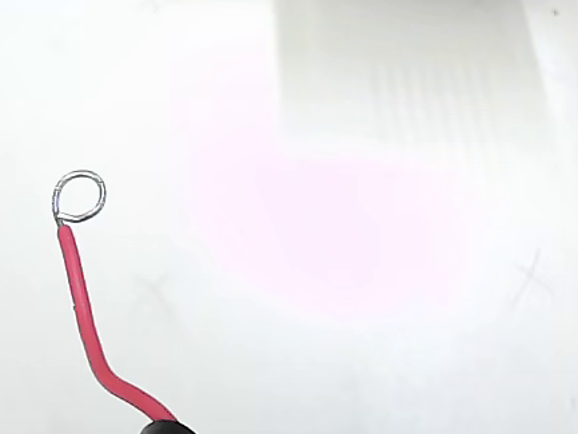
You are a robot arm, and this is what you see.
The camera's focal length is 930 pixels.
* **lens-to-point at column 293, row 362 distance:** 25.3 cm
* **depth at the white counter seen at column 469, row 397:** 24.9 cm
